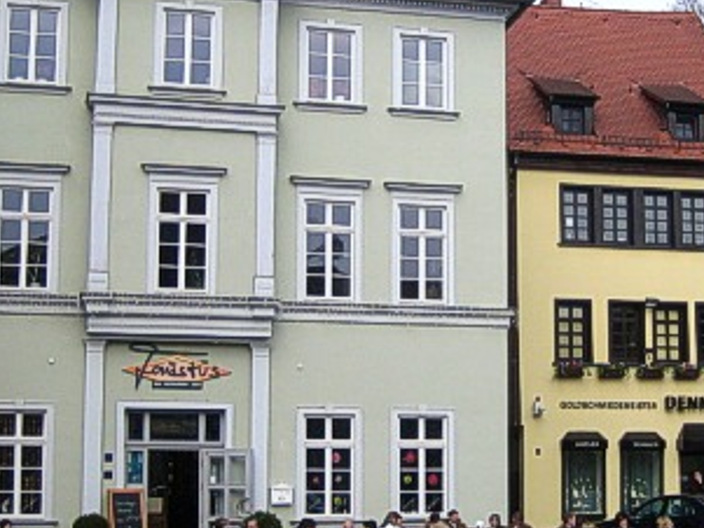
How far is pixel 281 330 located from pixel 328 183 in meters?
3.22

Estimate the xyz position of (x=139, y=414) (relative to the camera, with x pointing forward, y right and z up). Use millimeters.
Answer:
(29737, -4142, -2955)

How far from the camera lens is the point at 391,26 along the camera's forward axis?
32.0 meters

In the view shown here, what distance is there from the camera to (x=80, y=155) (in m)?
30.2

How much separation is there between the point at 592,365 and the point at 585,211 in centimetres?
375

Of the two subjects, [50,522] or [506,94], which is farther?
[506,94]

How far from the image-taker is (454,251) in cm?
3168

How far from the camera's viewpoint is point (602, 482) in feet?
115

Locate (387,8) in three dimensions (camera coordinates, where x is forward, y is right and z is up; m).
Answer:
(31.97, 0.75, 5.41)

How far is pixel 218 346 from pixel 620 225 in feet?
36.9

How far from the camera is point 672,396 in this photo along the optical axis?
116 feet

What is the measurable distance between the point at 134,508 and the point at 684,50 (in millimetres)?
20445

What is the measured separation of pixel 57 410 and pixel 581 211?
1352 centimetres

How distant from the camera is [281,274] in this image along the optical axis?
3066 centimetres

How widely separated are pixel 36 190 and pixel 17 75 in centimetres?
234

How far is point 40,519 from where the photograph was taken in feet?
94.9

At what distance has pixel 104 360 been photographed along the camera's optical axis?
29467mm

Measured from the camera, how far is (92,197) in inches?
1170

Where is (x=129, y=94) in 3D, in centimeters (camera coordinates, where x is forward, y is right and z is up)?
(3010, -434, 332)

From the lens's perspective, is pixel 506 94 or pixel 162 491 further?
pixel 506 94
